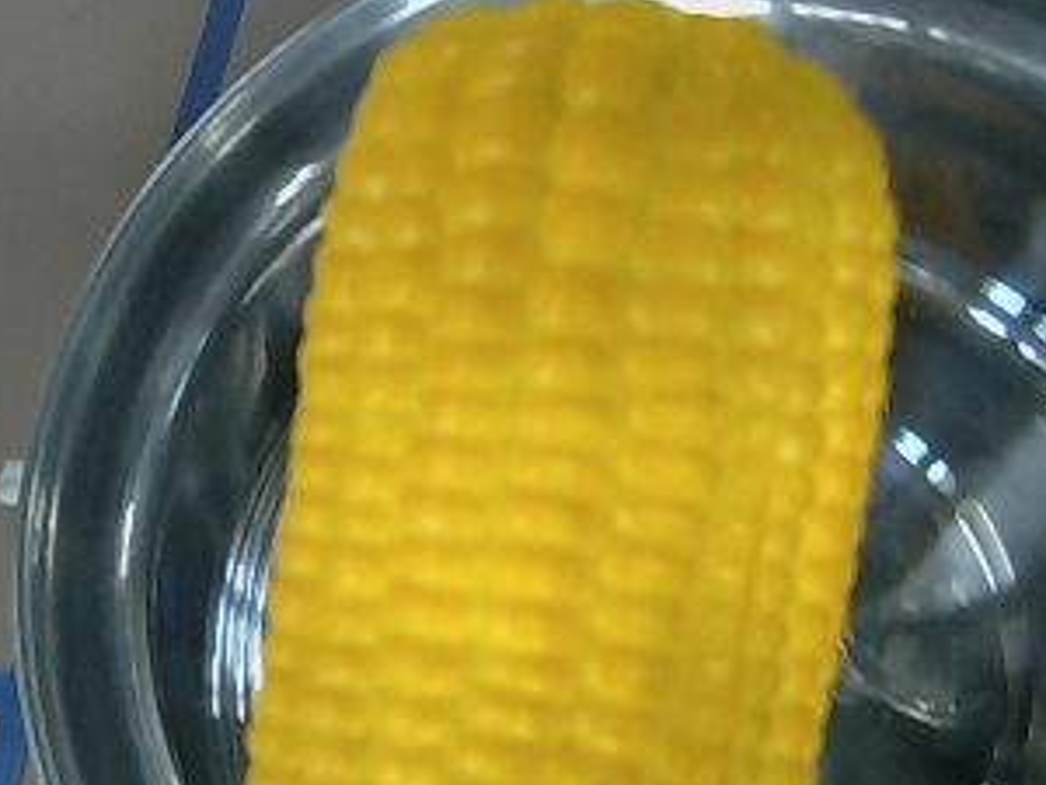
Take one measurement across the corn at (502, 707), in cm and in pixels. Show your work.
Real size ≈ 4.7 cm
Endpoints: (267, 674), (816, 753)
Size in pixels = √((816 - 267)² + (753 - 674)²) = 555 px
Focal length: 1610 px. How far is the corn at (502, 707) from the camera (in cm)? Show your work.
Depth = focal length · real size / size in pixels = 1610 · 4.7 / 555 = 13.6 cm
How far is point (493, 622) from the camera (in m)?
0.127
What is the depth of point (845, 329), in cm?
13.2
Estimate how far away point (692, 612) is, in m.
0.128
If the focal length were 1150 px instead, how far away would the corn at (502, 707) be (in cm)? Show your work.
Depth = focal length · real size / size in pixels = 1150 · 4.7 / 555 = 9.7 cm
